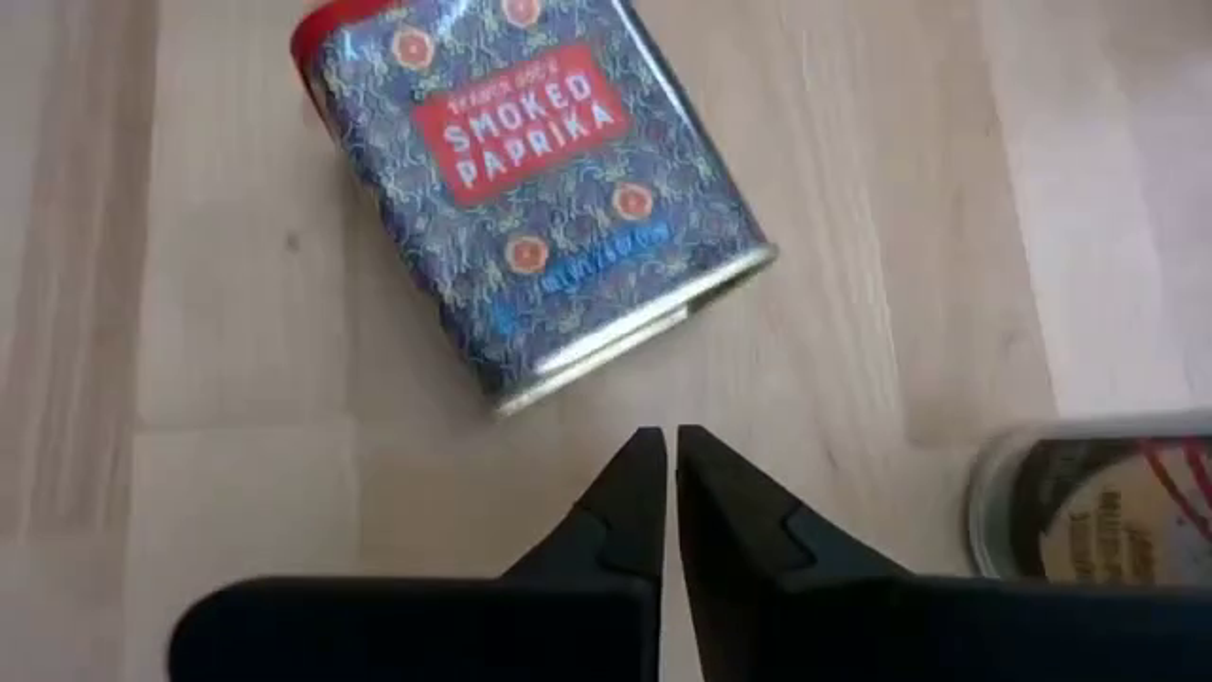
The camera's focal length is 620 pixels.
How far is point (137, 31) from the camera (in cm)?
15.1
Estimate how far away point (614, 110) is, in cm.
11.6
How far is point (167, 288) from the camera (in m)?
0.14
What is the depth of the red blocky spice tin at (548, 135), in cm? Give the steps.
Actual span ~ 6.1 cm
Opposite edges: (389, 230), (666, 66)
Apparent span = sqrt((666 - 389)**2 + (230 - 66)**2) = 322 px
Distance = focal length * actual span / apparent span = 620 * 6.1 / 322 = 11.7 cm
